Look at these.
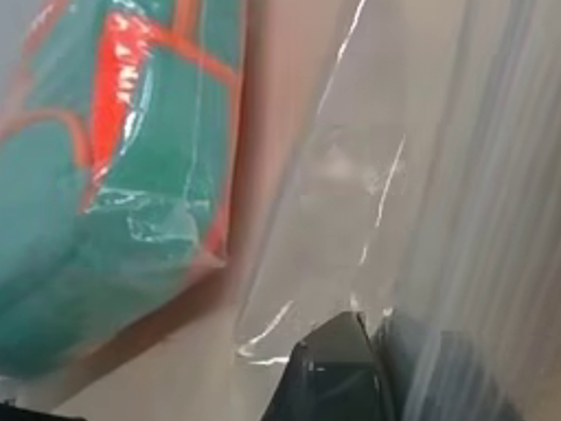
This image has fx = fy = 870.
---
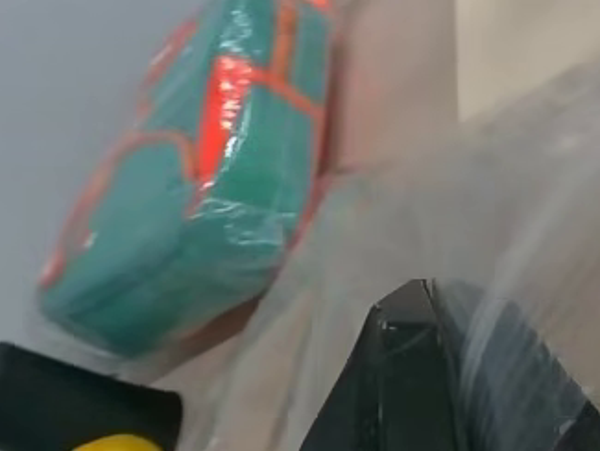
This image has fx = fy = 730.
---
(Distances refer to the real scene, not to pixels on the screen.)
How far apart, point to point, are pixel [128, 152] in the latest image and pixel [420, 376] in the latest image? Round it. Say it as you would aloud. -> Thirty-eight centimetres
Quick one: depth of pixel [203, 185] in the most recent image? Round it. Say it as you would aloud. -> Thirty-six centimetres
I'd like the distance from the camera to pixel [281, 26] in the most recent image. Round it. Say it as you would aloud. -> Forty-six centimetres
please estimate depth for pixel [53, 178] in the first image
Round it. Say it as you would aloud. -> Thirty-seven centimetres
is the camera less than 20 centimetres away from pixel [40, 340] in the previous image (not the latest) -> Nope
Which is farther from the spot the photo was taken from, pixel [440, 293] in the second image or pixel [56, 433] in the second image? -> Pixel [56, 433] in the second image
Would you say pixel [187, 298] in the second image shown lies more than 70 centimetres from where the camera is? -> Nope
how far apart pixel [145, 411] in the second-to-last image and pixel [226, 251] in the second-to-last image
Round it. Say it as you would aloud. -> Nine centimetres
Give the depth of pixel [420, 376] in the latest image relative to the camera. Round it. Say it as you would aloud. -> Seven centimetres
